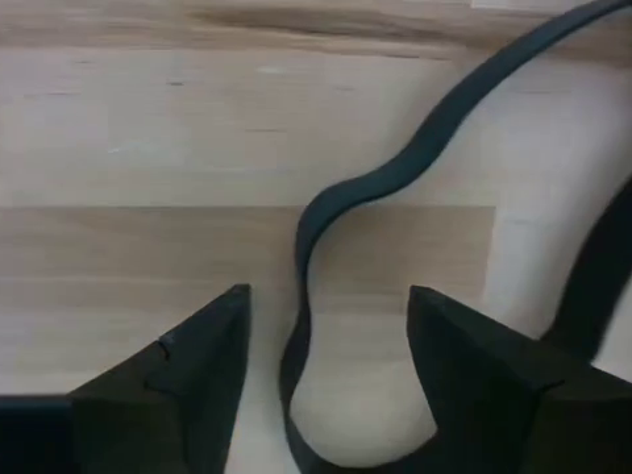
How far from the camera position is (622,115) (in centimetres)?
10.2

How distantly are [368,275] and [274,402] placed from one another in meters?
0.043

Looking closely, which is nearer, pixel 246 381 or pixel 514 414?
pixel 514 414

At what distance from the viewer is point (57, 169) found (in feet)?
0.288

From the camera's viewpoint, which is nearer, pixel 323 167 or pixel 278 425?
pixel 323 167

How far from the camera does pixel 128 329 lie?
102mm

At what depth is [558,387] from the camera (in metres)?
0.062

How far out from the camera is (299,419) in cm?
11.8

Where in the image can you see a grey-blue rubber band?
[324,225]

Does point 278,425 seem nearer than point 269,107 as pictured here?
No

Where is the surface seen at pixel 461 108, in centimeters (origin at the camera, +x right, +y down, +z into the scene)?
(3.2, -2.8, 9.6)

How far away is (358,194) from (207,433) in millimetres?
58

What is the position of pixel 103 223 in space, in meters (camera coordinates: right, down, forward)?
(-0.047, -0.003, 0.093)

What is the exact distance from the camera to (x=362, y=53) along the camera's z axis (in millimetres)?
89

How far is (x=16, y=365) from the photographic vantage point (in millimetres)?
101

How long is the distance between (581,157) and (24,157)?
12.6 cm

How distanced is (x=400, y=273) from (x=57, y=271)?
0.081 metres

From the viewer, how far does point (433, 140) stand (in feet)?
0.319
